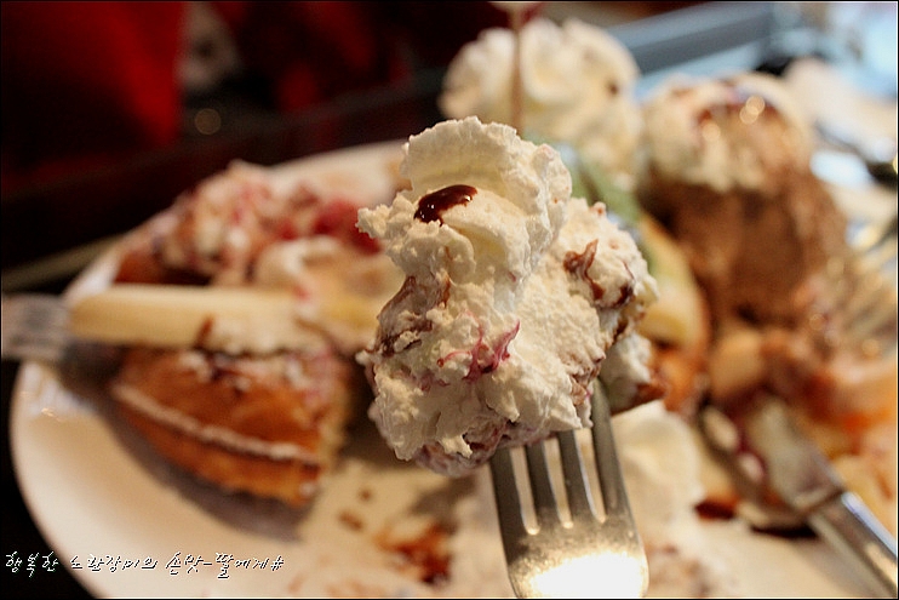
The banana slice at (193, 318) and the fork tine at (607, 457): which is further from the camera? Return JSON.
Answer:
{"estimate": "banana slice"}
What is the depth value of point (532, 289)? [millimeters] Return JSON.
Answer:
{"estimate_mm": 170}
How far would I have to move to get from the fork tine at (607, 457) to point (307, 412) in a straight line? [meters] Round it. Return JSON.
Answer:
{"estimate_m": 0.09}
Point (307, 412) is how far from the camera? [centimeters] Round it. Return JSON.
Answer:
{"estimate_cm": 25}
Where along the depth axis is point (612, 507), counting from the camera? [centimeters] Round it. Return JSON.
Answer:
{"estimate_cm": 19}
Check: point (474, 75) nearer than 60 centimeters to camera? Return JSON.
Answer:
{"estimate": true}
